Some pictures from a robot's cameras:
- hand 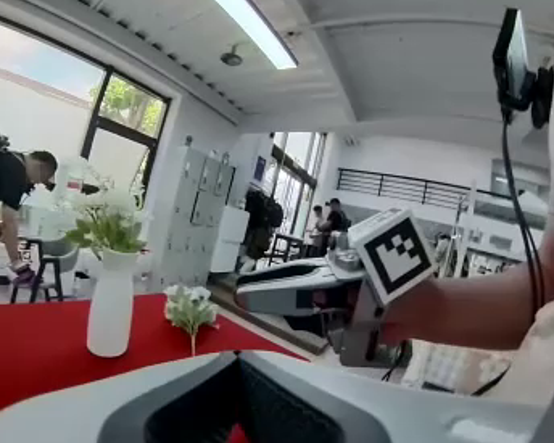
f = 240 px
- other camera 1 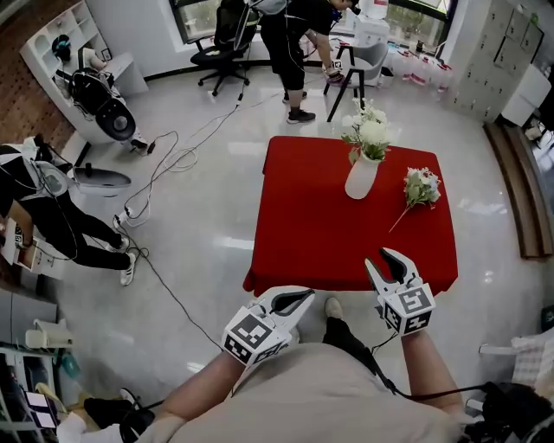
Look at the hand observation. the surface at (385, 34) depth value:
5.6 feet.
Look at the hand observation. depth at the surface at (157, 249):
8.9 feet.
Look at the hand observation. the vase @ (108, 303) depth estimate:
1.3 feet.
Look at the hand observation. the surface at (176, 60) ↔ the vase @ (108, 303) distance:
10.5 feet.
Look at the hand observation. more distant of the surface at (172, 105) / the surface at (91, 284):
The surface at (172, 105).
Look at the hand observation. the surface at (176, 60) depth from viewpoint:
8.4 feet.
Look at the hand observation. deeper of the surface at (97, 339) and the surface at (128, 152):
The surface at (128, 152).
